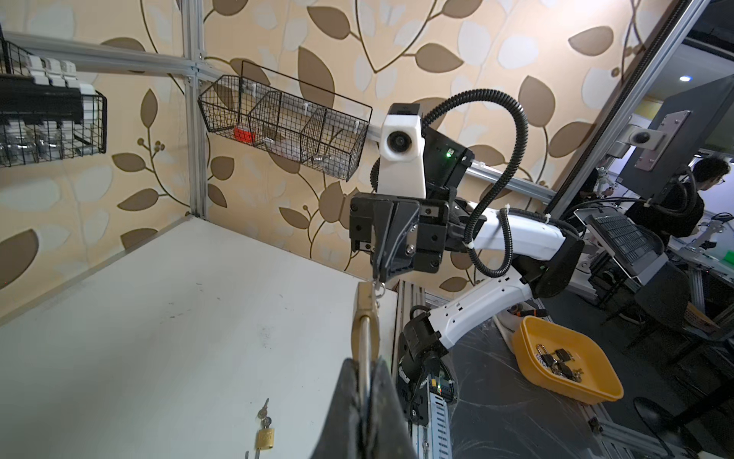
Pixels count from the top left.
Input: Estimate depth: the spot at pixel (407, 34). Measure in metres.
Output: The spot at pixel (407, 34) sits about 0.594 metres away.
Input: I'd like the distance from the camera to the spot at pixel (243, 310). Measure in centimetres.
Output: 60.7 centimetres, roughly.
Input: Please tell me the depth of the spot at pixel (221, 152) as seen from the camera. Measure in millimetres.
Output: Approximately 806 millimetres.
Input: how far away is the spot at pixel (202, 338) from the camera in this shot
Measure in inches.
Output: Somewhere near 20.8 inches.
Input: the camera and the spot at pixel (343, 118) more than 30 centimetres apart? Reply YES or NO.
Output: YES
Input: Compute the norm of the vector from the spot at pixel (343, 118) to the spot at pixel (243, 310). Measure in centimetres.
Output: The distance is about 51.3 centimetres.
